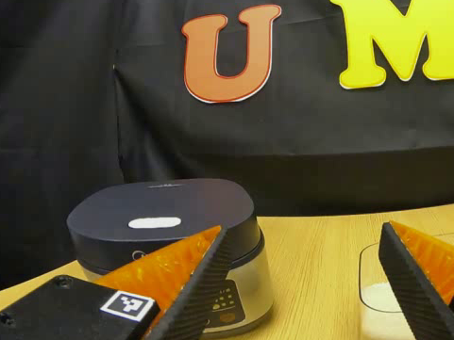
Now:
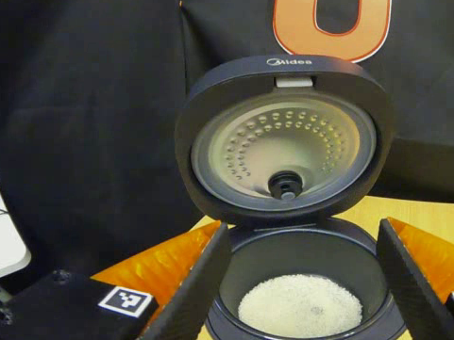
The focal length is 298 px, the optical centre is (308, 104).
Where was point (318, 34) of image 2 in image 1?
[218, 79]
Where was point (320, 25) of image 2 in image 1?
[219, 72]
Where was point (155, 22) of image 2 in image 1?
[92, 80]
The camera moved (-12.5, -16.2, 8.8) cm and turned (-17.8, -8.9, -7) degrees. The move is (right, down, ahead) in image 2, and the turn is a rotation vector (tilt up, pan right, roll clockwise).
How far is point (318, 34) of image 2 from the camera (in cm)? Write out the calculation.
Same point in image 1: (218, 79)
Lens distortion: too large to triangulate
Estimated depth ≈ 67.7 cm
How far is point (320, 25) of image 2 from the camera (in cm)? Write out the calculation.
Same point in image 1: (219, 72)
Lens distortion: too large to triangulate
Estimated depth ≈ 67.4 cm
